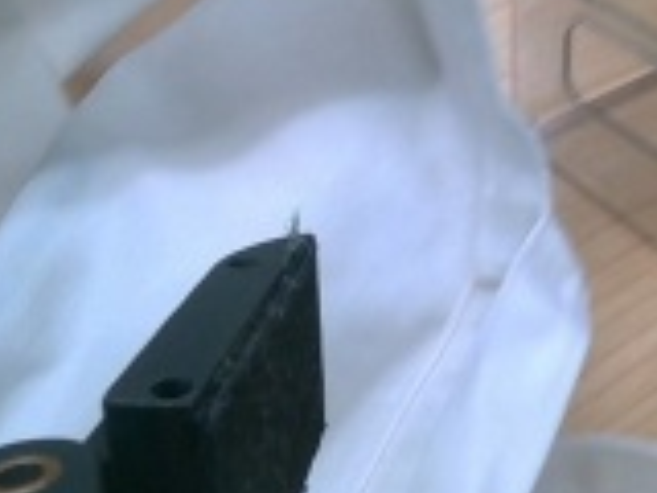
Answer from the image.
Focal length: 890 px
**Would pixel (248,6) be more than 20 in from the camera in this shot?
(A) Yes
(B) No**
B

**How far from the camera would you say pixel (63,18) is?
(A) 11.4 in
(B) 2.5 in
(C) 5.3 in
(D) 24.5 in**
A

**How far apart, point to point, are pixel (342,92) and pixel (351,39)?
(A) 0.7 in
(B) 1.3 in**
A

**How far apart, point to point, are pixel (593,281) and pixel (507,355)?
(A) 16.5 in
(B) 1.7 in
(C) 7.8 in
(D) 3.7 in**
D

**I'm wondering how far pixel (63,18) is from pixel (248,6).
(A) 8.5 in
(B) 2.2 in
(C) 4.3 in
(D) 1.1 in**
B

**Find which of pixel (507,355) and pixel (593,281) lies farther from the camera.
(A) pixel (593,281)
(B) pixel (507,355)**
A

